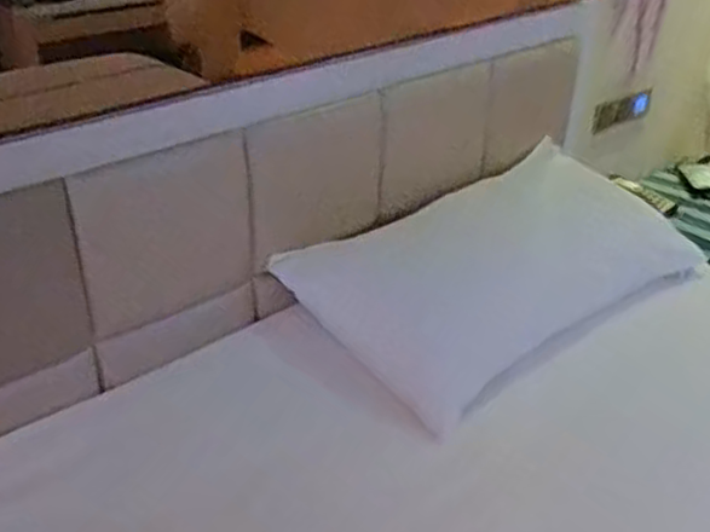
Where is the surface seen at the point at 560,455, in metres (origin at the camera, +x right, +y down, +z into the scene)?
(0.297, 0.274, 1.192)

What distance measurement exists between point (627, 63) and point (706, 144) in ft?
1.536

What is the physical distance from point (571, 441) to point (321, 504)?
0.377 metres

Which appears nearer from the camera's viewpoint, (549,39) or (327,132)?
(327,132)

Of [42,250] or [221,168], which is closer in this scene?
[42,250]

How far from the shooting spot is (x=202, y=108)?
1253 millimetres

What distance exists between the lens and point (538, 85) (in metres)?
1.749

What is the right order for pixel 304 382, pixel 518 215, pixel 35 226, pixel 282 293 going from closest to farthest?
pixel 35 226, pixel 304 382, pixel 282 293, pixel 518 215

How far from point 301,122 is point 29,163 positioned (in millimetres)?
477

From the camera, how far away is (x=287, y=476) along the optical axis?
46.12 inches

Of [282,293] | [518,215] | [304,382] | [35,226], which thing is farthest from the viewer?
[518,215]

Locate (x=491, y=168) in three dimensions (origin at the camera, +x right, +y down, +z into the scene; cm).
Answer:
(28.8, -20.5, 175.3)

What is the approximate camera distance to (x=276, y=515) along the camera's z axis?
1125 millimetres

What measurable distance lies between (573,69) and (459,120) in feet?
0.975

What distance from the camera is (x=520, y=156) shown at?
1792 millimetres

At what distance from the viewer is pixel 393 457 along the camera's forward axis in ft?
3.955

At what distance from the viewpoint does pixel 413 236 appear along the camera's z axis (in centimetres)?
156.4

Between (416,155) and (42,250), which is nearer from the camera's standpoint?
(42,250)

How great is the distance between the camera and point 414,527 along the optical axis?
112.0 centimetres

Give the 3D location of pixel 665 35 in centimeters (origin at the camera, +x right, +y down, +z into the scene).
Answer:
(80.5, -59.6, 218.4)

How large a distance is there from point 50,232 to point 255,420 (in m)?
0.406

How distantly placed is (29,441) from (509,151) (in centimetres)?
112.3

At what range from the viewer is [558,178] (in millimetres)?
1745
